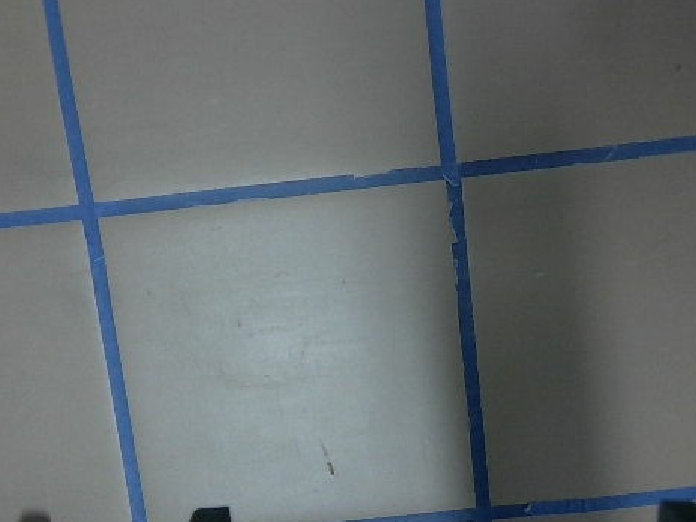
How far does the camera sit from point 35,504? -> 0.502 m.
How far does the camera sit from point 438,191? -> 0.452 m.
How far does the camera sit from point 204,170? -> 0.461 m.
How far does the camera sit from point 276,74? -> 0.449 m.
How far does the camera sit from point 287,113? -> 0.452 m.
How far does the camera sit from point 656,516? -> 0.475 m.
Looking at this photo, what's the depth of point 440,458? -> 0.479 m.
